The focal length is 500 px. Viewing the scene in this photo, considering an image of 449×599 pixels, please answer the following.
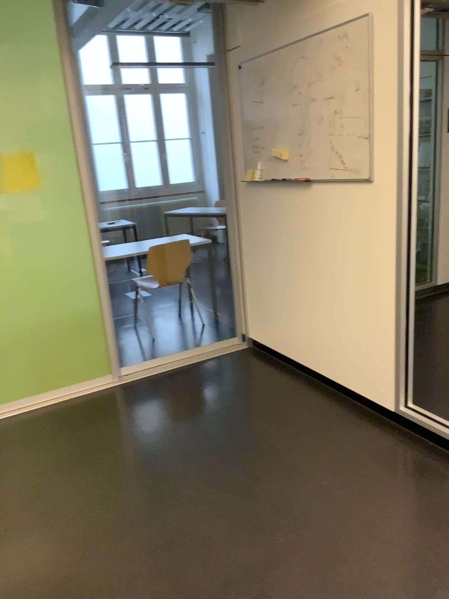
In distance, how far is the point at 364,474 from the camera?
2.29 metres

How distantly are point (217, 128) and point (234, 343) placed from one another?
1.65 meters

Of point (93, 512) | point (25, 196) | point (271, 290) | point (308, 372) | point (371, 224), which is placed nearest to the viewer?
point (93, 512)

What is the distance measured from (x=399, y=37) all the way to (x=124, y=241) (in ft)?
10.4

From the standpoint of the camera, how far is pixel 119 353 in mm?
4059

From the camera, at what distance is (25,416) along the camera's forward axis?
10.2 ft

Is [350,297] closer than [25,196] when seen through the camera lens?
Yes

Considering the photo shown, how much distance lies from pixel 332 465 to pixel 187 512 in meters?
0.72

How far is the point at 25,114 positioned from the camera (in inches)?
116

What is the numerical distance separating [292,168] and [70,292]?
163 centimetres

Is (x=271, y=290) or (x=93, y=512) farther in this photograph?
(x=271, y=290)

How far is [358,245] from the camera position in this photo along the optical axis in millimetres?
2660

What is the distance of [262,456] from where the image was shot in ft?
8.23

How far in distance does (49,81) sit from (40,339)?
62.6 inches

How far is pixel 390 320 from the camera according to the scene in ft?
8.40

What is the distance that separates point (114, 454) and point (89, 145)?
1.90m

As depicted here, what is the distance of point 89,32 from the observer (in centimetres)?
310

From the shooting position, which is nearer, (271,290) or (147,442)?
(147,442)

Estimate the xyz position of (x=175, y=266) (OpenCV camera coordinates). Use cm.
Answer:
(-42, -23, 431)

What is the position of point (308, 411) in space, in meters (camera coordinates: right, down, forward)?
(0.49, 0.69, 2.90)

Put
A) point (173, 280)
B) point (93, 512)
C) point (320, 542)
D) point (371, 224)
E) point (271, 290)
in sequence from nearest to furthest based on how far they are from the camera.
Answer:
point (320, 542) → point (93, 512) → point (371, 224) → point (271, 290) → point (173, 280)

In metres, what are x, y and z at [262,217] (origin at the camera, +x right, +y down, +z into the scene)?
(0.27, -0.52, 3.48)

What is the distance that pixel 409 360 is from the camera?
2.58 meters
